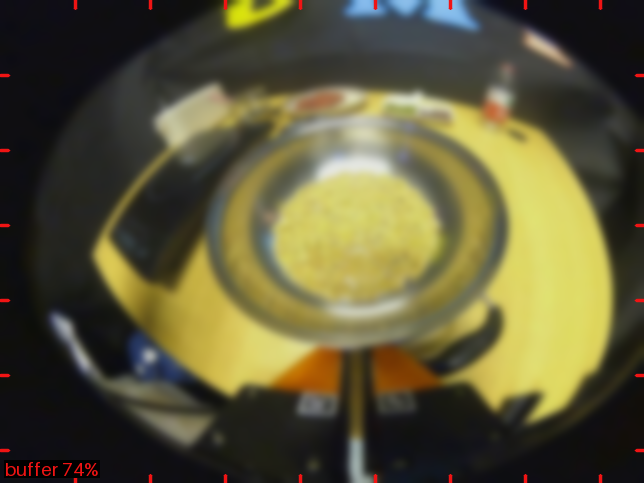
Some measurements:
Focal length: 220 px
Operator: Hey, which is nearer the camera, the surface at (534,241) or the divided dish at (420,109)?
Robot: the surface at (534,241)
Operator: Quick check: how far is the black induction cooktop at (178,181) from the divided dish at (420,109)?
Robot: about 50.2cm
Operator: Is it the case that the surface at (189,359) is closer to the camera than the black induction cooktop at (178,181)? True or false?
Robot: true
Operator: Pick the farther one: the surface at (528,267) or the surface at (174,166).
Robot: the surface at (174,166)
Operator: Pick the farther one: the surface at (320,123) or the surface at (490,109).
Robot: the surface at (490,109)
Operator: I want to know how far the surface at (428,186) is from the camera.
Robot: about 18.8cm
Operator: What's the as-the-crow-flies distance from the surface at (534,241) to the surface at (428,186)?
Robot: about 16.9cm
